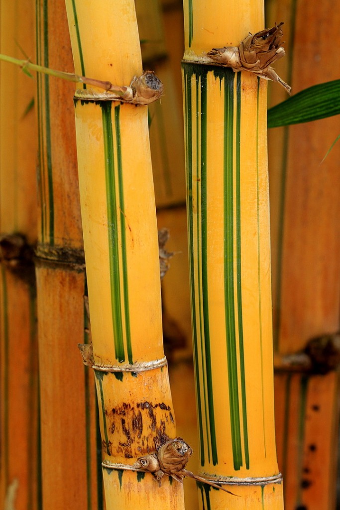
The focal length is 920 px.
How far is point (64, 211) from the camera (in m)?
1.014
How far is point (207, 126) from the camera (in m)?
0.894
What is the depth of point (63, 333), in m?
1.025
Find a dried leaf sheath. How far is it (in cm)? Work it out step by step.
Location: (254, 55)
Edge pixels: (208, 57), (283, 52)
Size in the image = √((283 - 208)² + (57 - 52)²) = 75 px
True size ≈ 7.0 cm
Depth = focal length · true size / size in the image = 920 · 7.0 / 75 = 85.9 cm
